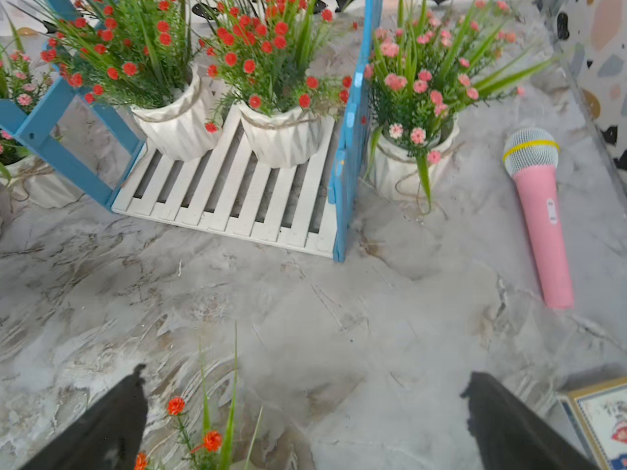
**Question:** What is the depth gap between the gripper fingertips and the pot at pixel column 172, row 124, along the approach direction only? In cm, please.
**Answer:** It's 29.3 cm.

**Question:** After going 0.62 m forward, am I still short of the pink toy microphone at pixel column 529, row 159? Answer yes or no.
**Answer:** No.

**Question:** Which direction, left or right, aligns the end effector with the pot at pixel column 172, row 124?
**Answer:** I'm going with left.

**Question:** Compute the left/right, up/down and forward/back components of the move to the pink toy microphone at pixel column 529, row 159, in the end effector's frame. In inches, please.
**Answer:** The gripper should go 8.9 in right, 1.1 in down and 10.4 in forward.

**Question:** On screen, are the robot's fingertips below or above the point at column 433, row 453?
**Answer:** In the image, the robot's fingertips are above the point at column 433, row 453.

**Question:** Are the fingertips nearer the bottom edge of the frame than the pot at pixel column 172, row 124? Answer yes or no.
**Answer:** Yes.

